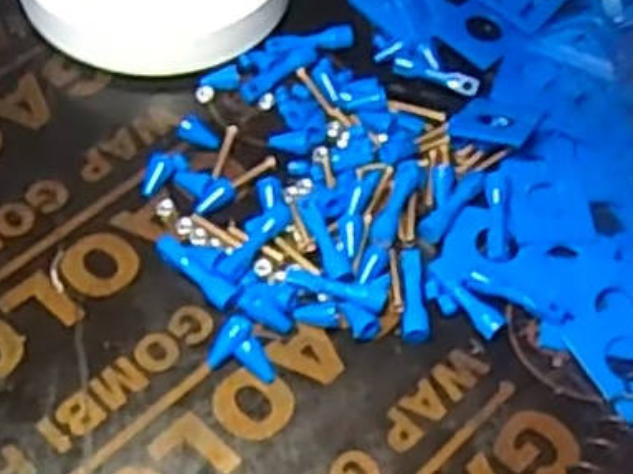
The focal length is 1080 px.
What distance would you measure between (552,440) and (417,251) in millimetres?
89

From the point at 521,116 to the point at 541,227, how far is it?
2.27 inches

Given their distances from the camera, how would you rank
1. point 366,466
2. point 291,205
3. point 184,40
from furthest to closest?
1. point 184,40
2. point 291,205
3. point 366,466

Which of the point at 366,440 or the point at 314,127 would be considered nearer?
the point at 366,440

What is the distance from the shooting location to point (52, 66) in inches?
18.30

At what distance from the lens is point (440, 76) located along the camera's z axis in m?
0.466

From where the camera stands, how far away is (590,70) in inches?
18.38

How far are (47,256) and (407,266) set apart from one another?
0.136m

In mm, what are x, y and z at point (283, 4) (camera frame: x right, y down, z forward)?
(-14, -102, 480)

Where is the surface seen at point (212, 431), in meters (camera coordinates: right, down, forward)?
(-0.036, 0.067, 0.367)

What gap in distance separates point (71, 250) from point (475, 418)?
0.537 feet

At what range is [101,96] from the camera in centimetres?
45.8

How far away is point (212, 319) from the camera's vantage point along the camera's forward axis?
394mm

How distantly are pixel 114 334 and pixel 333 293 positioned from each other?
0.081 meters

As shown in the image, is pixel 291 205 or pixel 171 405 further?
pixel 291 205

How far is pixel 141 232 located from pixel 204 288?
0.038 metres

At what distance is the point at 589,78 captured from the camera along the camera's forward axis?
1.525 feet

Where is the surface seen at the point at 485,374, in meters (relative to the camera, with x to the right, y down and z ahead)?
(0.061, 0.050, 0.387)

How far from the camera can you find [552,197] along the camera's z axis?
1.412 ft

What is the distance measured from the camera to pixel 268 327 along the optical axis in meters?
0.392

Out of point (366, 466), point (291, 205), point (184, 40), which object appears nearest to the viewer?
point (366, 466)

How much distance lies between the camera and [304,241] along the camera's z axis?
41.3 cm
